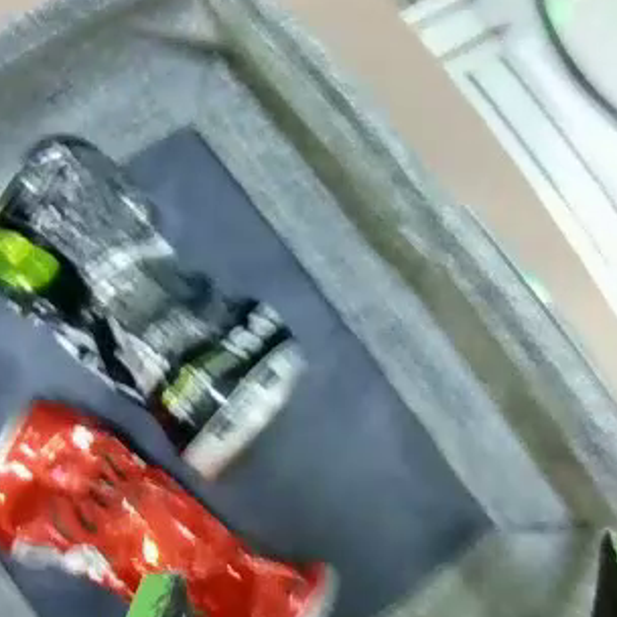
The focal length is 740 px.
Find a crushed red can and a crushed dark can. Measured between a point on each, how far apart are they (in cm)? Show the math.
Crushed red can: at (67, 498), depth ≈ 23.1 cm
Crushed dark can: at (72, 246), depth ≈ 24.3 cm
Difference across the image ≈ 8.4 cm
Depth difference = 24.3 - 23.1 = 1.2 cm
Straight-line distance = √(difference across the image² + depth difference²) = √(8.4² + 1.2²) = 8.5 cm
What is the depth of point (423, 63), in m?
0.30
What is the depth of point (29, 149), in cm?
26.3
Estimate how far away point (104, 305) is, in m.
0.24
